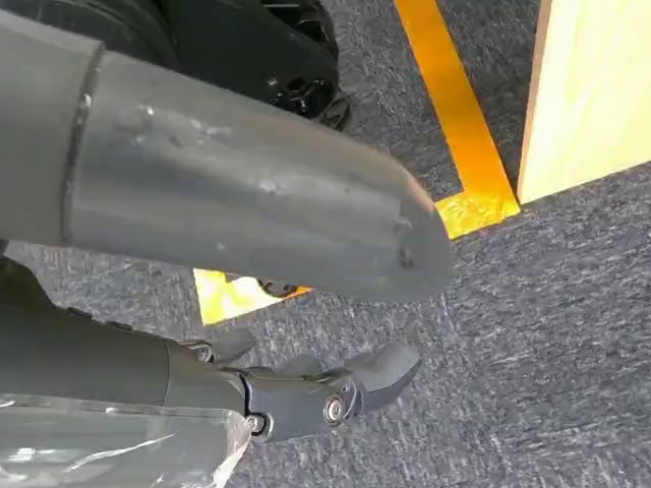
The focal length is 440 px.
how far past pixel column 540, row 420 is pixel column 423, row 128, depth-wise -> 143 mm
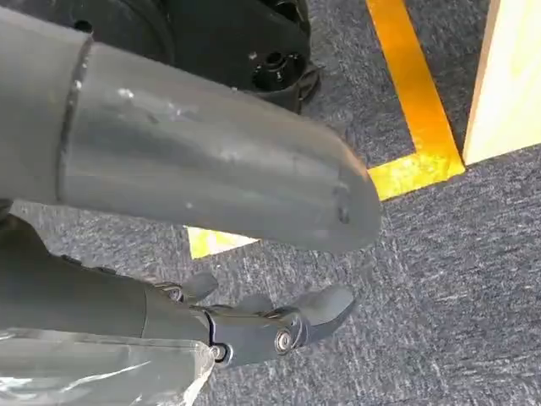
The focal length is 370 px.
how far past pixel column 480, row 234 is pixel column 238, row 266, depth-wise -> 155 mm
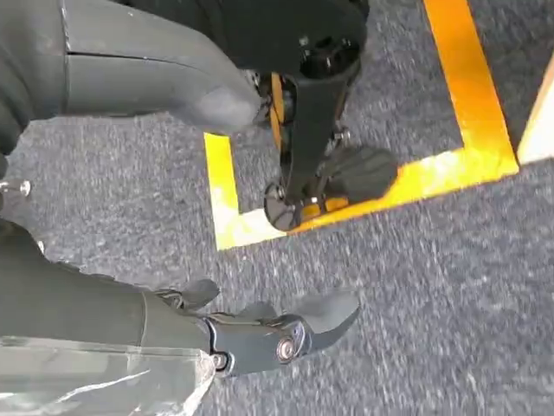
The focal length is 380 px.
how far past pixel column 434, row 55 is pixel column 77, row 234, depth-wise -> 317 mm
